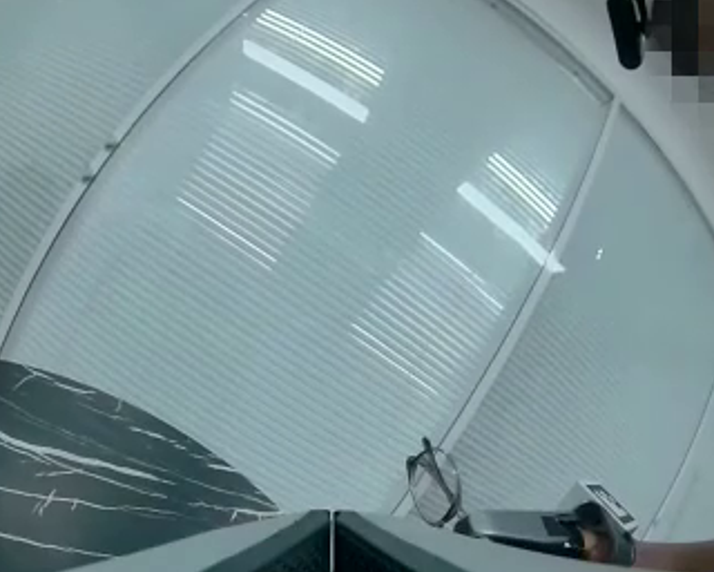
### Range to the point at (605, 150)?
40.5 inches or so.

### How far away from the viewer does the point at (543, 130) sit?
I'd estimate 38.5 inches.

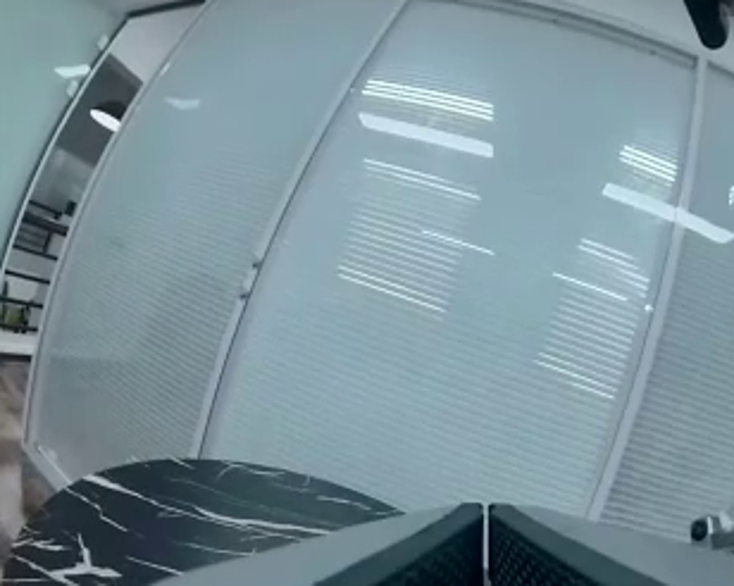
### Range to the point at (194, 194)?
49.9 inches or so.

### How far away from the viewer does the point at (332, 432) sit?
I'd estimate 36.8 inches.

